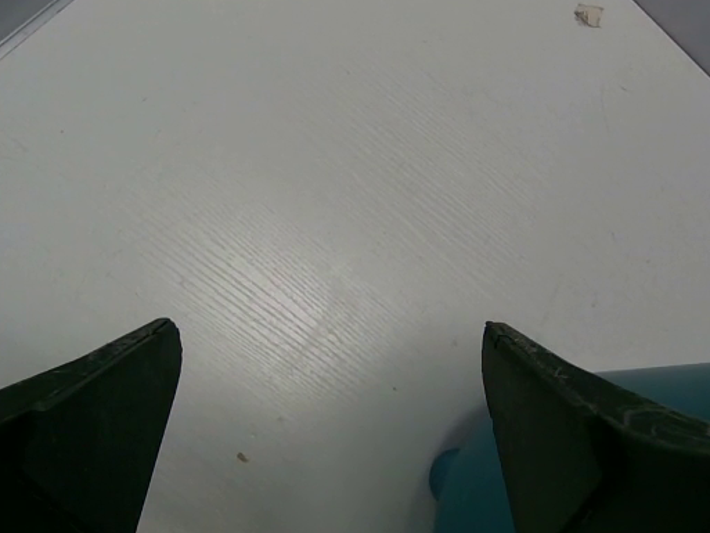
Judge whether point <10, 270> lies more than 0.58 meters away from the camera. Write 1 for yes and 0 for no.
0
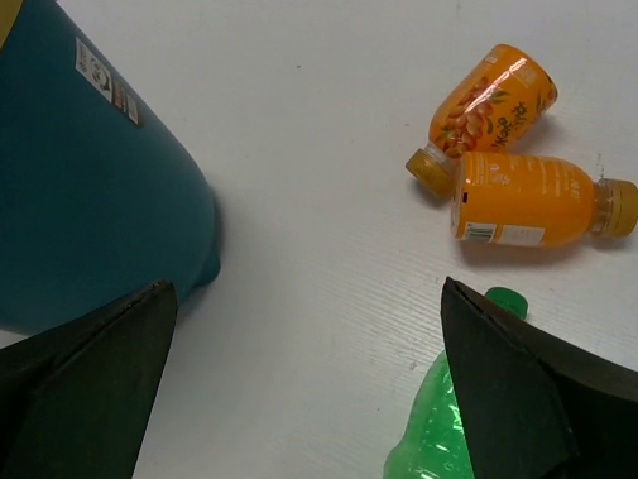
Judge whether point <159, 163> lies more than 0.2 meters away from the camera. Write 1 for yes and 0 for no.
1
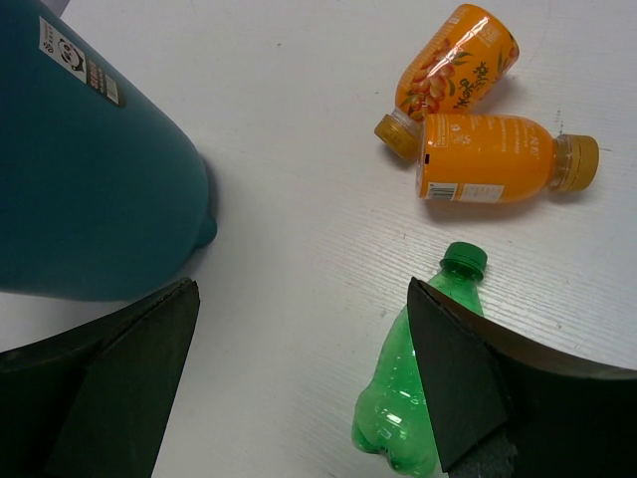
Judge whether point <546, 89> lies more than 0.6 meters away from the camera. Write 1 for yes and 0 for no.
0
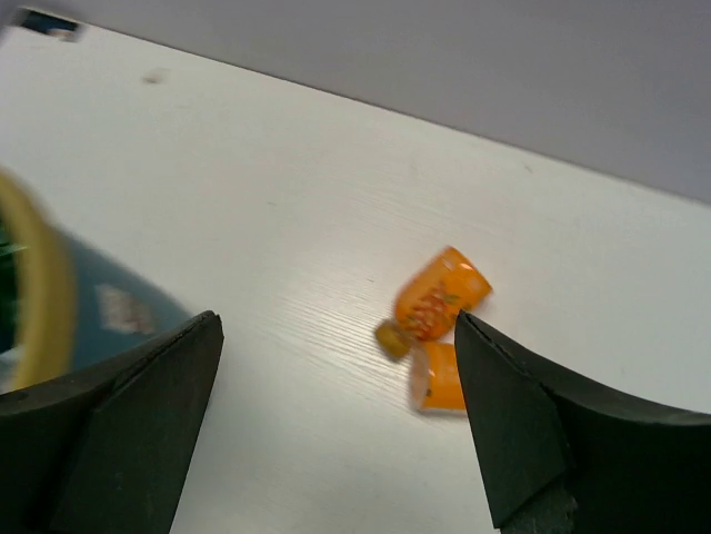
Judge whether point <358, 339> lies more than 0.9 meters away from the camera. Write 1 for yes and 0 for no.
0
